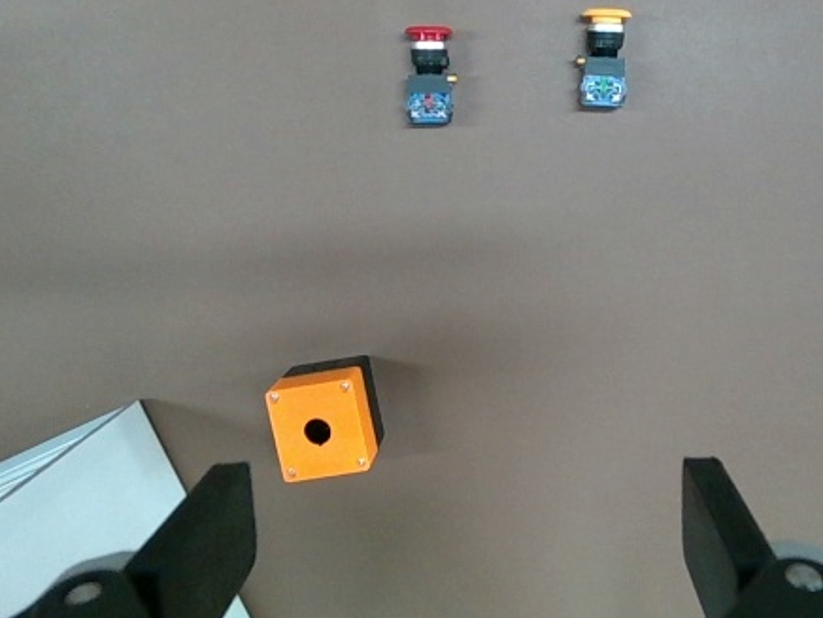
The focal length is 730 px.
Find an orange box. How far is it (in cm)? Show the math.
Pixel: (325, 412)
Endpoints: (272, 428), (378, 411)
Size in pixels = sqrt((378 - 272)^2 + (428 - 411)^2) = 107 px
Real size: about 8.6 cm
Depth = focal length * real size / size in pixels = 730 * 8.6 / 107 = 58.7 cm
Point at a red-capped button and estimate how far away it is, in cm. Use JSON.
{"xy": [421, 33], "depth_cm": 58.0}
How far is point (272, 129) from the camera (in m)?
0.618
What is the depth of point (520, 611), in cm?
67.2
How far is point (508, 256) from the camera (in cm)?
62.9
